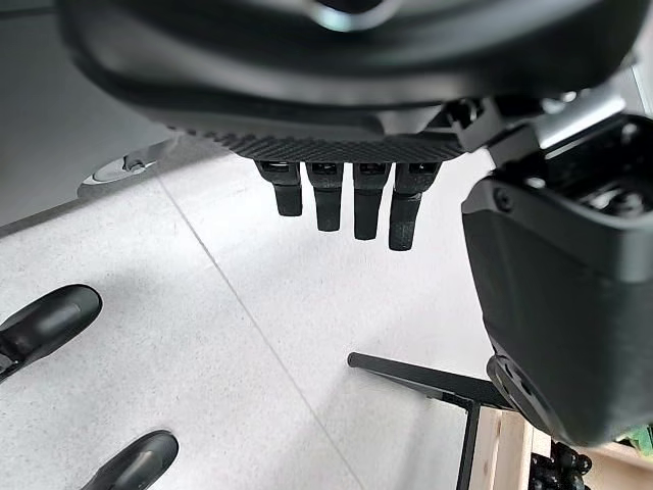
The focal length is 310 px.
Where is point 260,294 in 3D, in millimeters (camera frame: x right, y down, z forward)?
(-157, 77, 597)

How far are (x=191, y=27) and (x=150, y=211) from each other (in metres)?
0.553

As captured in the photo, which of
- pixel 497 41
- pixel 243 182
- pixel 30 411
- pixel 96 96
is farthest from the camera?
pixel 243 182

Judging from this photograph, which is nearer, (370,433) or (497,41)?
(497,41)

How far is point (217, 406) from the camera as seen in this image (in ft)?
1.737

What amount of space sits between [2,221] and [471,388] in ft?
2.103

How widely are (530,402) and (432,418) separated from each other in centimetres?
85.5

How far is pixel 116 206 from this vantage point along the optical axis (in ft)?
1.597

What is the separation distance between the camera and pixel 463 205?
0.077 m

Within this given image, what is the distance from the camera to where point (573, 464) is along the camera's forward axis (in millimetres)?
349

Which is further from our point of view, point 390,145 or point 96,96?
point 96,96

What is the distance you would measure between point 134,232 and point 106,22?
542mm

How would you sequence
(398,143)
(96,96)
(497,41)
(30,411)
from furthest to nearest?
(30,411)
(96,96)
(398,143)
(497,41)

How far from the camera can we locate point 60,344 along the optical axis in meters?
0.416

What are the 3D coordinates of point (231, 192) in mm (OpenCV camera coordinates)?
(-211, -118, 590)

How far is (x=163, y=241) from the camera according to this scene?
51.8 centimetres

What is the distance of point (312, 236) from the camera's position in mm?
679

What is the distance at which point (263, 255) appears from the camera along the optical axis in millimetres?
610

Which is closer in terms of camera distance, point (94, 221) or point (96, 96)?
point (96, 96)

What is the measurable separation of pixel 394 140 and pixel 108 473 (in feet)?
1.915

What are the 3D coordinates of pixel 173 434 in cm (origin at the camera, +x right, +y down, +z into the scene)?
(-26.7, 28.6, 48.9)

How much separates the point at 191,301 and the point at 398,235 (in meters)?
0.466

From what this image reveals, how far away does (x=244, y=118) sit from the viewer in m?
0.061
